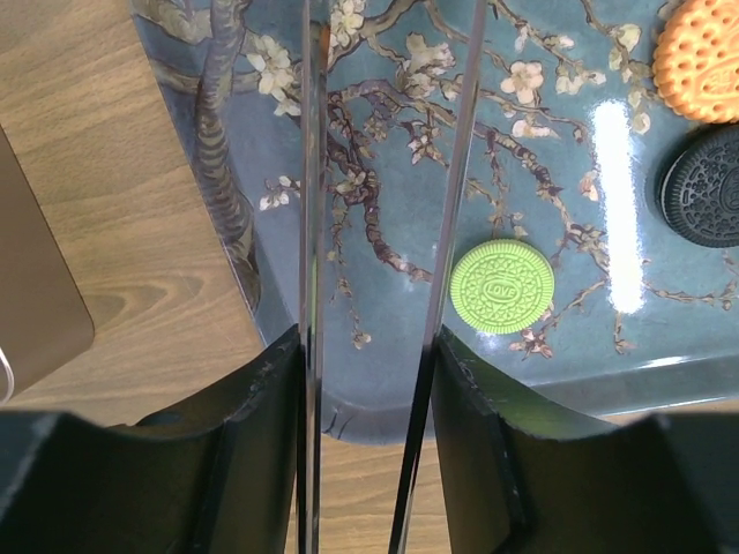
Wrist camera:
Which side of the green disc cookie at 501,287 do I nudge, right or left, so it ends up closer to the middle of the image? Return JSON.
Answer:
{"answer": "right"}
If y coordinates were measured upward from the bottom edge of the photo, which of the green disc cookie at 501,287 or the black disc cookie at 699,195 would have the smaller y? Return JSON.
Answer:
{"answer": "the green disc cookie"}
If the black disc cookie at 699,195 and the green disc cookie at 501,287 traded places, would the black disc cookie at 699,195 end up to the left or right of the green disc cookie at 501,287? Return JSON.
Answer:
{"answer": "left"}
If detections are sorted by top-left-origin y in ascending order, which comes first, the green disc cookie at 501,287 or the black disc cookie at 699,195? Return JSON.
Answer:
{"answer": "the black disc cookie"}
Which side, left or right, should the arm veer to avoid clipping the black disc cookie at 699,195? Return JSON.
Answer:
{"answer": "left"}
